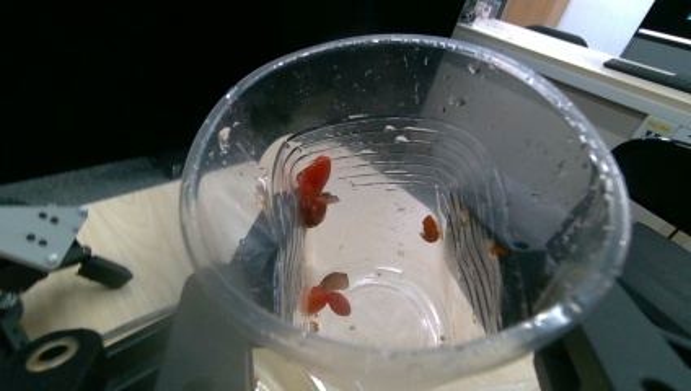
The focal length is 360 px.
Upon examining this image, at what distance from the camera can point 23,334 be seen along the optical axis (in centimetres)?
23.9

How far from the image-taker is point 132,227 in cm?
41.5

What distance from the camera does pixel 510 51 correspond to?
1.54m

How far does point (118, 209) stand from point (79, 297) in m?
0.13

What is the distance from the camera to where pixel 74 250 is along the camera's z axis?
302mm

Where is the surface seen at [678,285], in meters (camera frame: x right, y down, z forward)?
(0.823, 0.224, 0.869)

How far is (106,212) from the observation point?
16.73 inches

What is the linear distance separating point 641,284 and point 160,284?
1029 millimetres

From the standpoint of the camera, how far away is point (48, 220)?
231 millimetres

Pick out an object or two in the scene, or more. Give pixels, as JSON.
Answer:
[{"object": "clear plastic cup", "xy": [403, 214]}]

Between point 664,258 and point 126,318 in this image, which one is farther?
point 664,258

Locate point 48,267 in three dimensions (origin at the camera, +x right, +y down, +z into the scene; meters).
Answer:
(-0.183, 0.045, 0.217)

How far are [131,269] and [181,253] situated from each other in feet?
0.17

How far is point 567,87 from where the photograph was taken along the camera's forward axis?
143.1cm

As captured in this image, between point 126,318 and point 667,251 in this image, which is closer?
point 126,318

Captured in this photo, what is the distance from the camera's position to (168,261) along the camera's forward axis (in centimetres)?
38.8

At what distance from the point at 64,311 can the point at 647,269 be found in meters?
1.18
